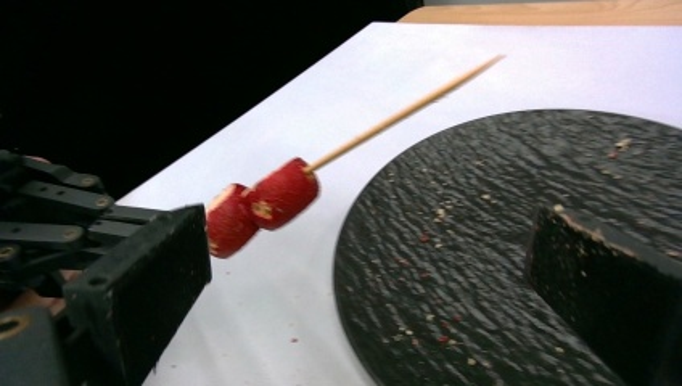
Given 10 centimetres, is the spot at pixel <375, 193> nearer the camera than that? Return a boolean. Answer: false
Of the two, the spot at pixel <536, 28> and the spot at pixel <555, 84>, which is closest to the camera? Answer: spot at pixel <555, 84>
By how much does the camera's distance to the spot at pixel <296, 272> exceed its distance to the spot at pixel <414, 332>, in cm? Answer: 8
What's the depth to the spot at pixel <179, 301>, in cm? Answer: 8
